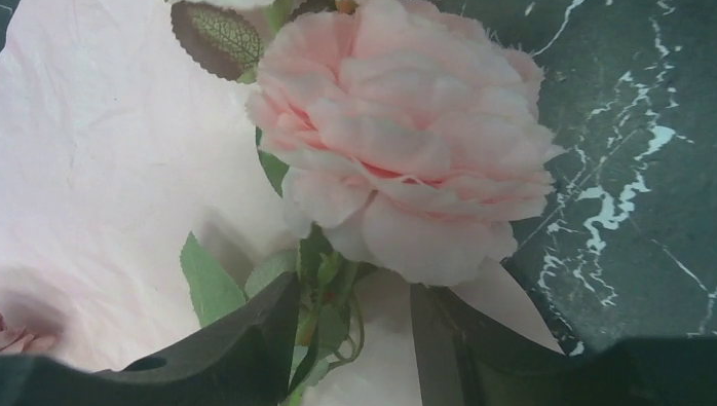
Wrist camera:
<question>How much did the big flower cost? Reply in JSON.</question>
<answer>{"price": null, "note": "can't tell from the photo"}</answer>
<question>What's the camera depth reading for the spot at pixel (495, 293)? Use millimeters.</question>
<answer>From where the picture was taken, the spot at pixel (495, 293) is about 146 mm away.</answer>
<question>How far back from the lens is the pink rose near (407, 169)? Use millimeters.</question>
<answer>Looking through the camera, the pink rose near (407, 169) is about 95 mm away.</answer>
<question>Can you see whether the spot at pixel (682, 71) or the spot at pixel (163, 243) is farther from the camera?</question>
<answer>Between the spot at pixel (682, 71) and the spot at pixel (163, 243), the more distant from the lens is the spot at pixel (163, 243).</answer>
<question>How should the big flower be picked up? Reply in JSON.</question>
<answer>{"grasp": "stem", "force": "gentle", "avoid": "crushing the petals"}</answer>
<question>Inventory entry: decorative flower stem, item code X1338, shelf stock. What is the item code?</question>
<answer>The item code is X1338.</answer>
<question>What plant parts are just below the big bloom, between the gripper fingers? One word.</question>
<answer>Leaves</answer>
